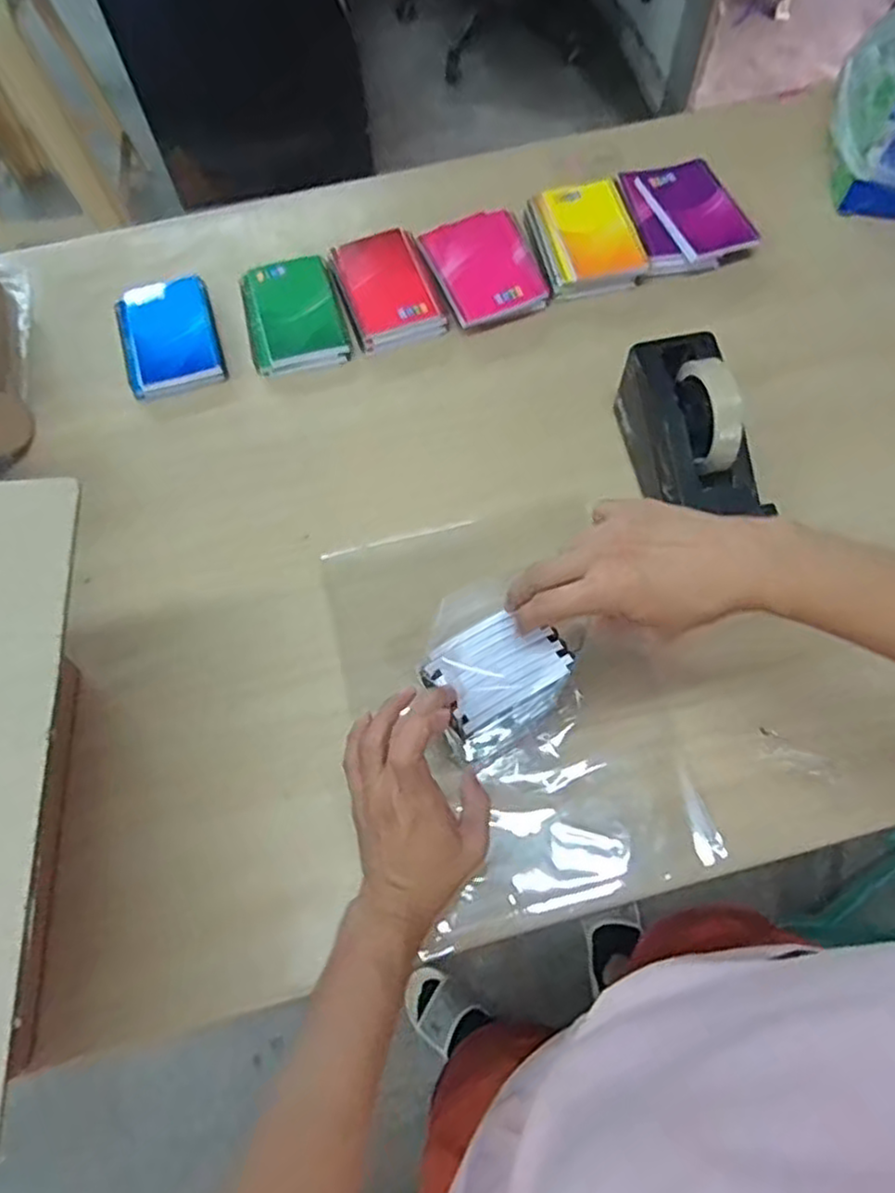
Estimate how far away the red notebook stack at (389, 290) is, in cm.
75.6
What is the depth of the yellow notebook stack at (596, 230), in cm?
77.5
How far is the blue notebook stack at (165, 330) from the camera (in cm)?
74.0
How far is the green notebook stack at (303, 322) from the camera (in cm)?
75.0
